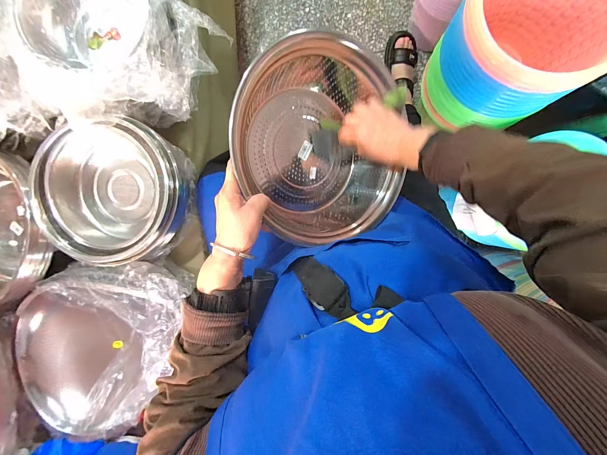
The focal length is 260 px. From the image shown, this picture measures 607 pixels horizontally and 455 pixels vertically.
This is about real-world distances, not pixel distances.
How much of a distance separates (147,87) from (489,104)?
2.428 feet

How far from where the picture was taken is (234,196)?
0.315 metres

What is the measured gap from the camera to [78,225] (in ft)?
1.637

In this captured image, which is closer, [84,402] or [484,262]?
[484,262]

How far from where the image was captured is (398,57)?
2.861 ft

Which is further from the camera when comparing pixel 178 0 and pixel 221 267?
pixel 178 0

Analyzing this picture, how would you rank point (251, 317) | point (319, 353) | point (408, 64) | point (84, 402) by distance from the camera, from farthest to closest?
1. point (408, 64)
2. point (84, 402)
3. point (251, 317)
4. point (319, 353)

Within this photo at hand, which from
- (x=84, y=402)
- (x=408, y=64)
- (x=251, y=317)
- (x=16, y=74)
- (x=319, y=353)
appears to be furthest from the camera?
(x=408, y=64)

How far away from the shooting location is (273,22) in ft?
3.395

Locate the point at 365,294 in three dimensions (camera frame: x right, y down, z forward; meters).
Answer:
(0.062, 0.066, 0.256)

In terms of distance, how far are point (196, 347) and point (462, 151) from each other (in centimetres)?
37.9

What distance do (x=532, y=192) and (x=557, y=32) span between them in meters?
0.664

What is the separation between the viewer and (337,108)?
1.561 feet

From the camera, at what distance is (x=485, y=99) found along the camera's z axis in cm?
61.2

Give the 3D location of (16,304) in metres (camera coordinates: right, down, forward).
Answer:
(-0.578, 0.155, 0.517)

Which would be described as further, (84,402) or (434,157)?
(84,402)

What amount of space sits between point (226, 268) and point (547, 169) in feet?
1.077

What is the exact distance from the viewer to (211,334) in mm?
296

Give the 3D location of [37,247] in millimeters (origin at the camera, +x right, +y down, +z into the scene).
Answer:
(-508, 37, 490)

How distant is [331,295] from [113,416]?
0.577 meters

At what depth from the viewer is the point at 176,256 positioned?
1.900ft

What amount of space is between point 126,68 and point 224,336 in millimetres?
462

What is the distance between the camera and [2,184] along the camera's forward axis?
1.977 ft
